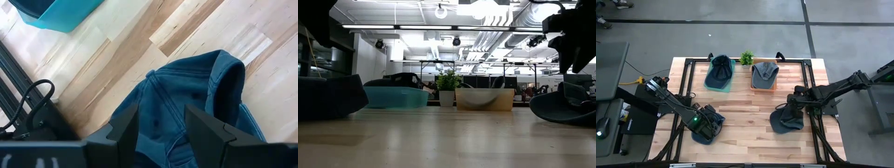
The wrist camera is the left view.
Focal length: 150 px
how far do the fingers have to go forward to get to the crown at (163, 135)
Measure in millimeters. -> 87 mm.
